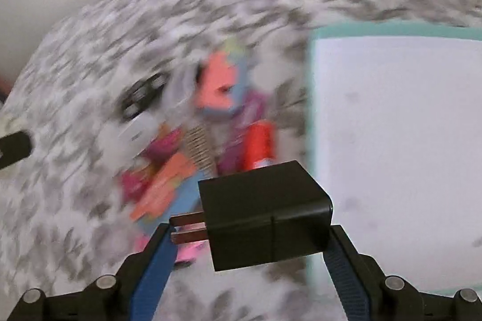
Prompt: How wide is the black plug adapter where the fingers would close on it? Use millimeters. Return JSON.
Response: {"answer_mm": 49}

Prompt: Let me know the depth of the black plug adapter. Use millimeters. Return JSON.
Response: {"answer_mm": 99}

